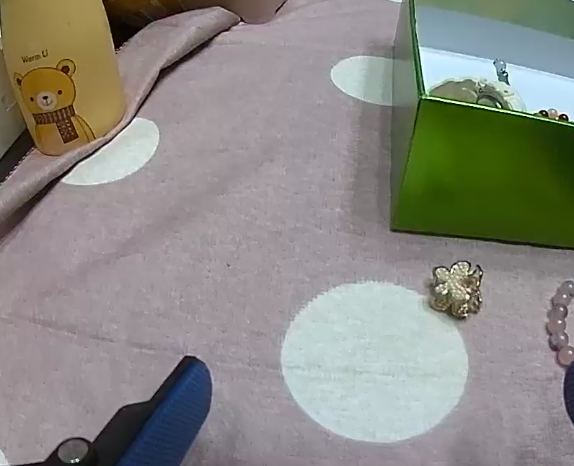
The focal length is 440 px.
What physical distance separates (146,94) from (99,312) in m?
0.162

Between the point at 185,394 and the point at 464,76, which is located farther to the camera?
the point at 464,76

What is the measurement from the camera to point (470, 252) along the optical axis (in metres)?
0.194

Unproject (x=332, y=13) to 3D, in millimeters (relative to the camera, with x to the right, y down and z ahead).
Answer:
(34, -203, 374)

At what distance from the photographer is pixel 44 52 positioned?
0.663 ft

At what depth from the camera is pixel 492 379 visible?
152mm

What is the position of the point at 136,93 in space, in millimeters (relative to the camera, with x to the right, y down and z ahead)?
(-104, -91, 275)

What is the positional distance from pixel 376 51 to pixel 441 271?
218mm

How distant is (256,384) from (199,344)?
28mm

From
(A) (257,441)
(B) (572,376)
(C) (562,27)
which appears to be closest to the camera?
(B) (572,376)

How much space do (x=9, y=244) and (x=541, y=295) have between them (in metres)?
0.267

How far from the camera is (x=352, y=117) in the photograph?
26.3 cm

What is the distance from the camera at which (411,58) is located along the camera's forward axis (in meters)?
0.181

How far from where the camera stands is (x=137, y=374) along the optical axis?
16.0 centimetres

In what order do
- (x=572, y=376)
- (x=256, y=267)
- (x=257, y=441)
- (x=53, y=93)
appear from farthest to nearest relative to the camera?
(x=53, y=93)
(x=256, y=267)
(x=257, y=441)
(x=572, y=376)

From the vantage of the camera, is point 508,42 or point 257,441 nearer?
point 257,441

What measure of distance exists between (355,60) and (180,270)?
0.692ft

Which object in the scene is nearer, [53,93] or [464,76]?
[53,93]

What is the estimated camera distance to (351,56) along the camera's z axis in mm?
317

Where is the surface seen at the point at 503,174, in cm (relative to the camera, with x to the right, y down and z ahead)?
(8.8, -2.5, 16.5)

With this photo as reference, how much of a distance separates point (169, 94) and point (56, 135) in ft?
0.271

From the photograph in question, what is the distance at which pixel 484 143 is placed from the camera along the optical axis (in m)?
0.156

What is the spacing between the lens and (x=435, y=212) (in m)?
0.189
